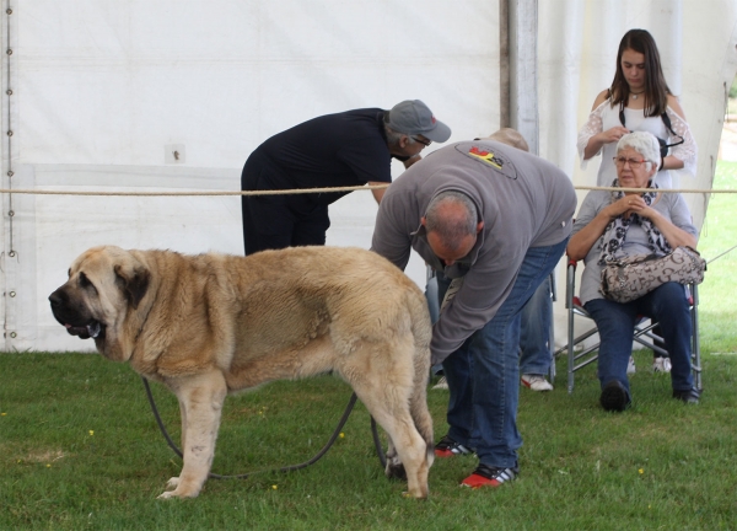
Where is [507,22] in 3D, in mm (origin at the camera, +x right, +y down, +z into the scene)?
(1038, -1807, 13953)

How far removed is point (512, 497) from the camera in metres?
8.04

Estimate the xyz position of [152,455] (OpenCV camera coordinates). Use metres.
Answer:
(-1.09, 0.96, 9.49)

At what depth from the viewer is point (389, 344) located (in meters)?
7.86

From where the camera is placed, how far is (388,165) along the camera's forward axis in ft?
37.9

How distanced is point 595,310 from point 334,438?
3393mm

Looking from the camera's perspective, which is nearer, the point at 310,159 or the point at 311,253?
the point at 311,253

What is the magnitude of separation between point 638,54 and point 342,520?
5877 mm

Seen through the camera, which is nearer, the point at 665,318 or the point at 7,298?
the point at 665,318

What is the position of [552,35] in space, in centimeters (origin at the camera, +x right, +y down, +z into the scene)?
(139, -174, 1419)

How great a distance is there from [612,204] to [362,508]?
15.2 feet

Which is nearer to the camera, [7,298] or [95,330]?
[95,330]

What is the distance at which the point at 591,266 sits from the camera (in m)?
12.1

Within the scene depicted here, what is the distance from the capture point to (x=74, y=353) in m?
14.6

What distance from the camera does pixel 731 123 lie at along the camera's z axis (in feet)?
156

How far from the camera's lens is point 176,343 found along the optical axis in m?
8.21

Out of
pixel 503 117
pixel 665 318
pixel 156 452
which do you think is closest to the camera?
pixel 156 452

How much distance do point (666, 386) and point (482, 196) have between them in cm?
501

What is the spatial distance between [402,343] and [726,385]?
5013 millimetres

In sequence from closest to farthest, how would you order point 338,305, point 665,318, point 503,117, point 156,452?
point 338,305 < point 156,452 < point 665,318 < point 503,117

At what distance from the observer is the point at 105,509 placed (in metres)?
7.75

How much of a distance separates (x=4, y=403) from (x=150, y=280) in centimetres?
373

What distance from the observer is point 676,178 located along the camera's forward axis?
13.5 meters
